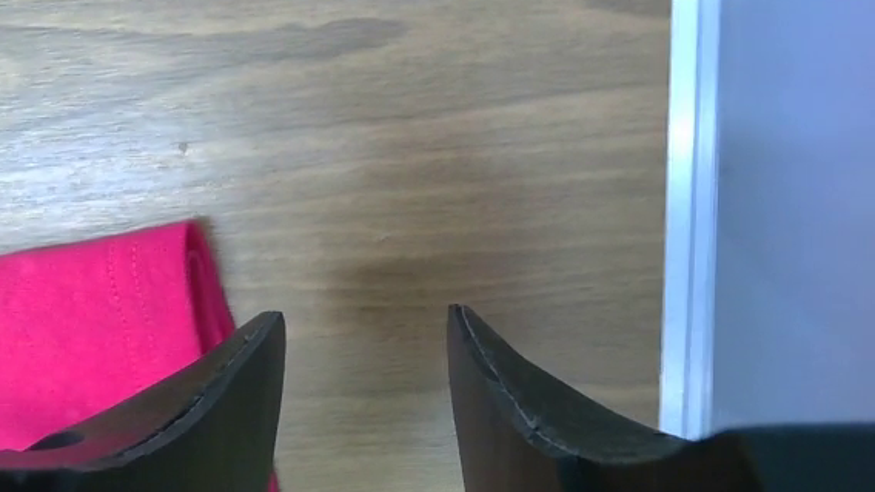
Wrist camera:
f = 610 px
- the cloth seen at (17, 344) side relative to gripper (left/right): Left
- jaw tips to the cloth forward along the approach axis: 1cm
